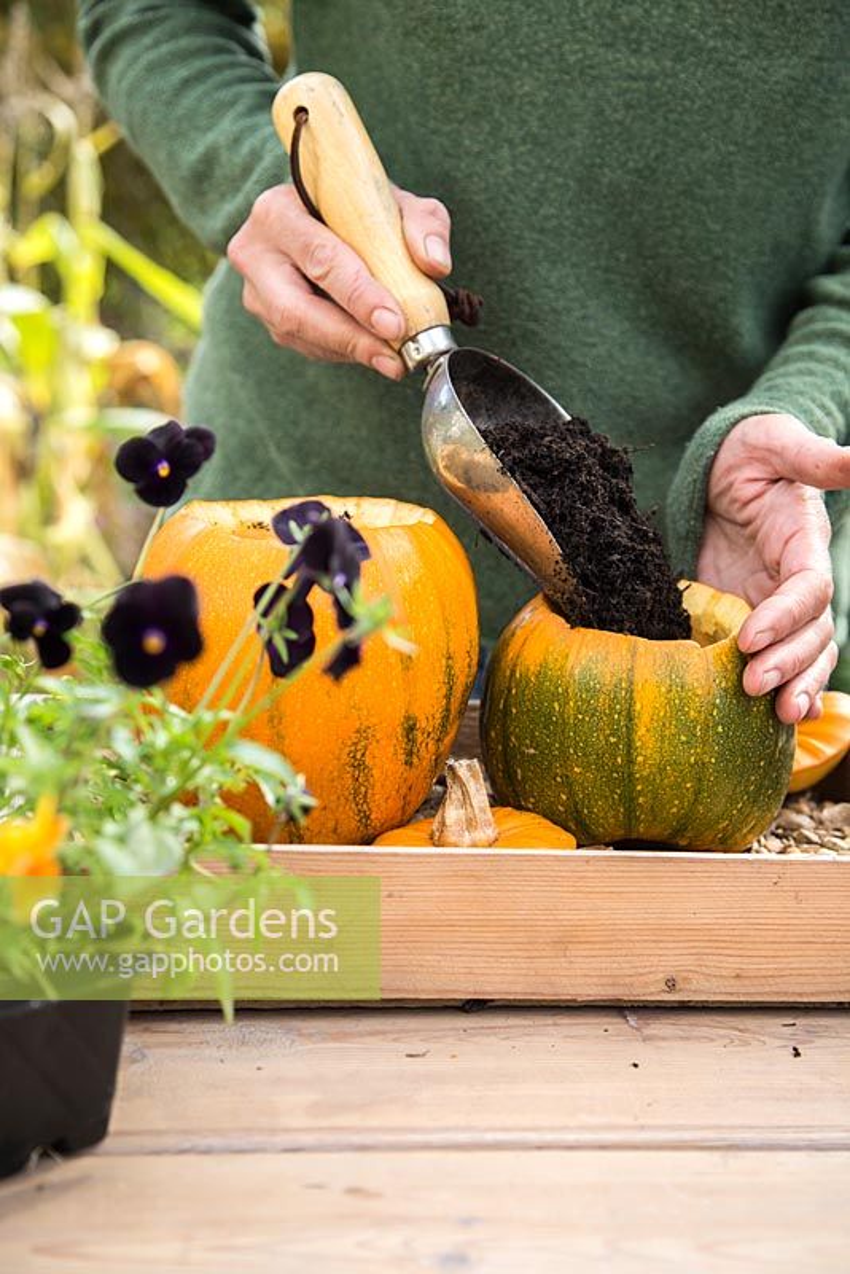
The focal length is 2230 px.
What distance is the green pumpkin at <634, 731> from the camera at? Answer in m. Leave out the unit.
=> 1.083
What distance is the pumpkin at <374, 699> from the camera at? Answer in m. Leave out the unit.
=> 1.082
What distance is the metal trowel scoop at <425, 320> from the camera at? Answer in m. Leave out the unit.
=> 1.163
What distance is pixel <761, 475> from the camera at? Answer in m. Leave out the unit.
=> 1.223
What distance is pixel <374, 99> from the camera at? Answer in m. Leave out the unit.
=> 1.344
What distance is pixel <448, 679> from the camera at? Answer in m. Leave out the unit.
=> 1.117
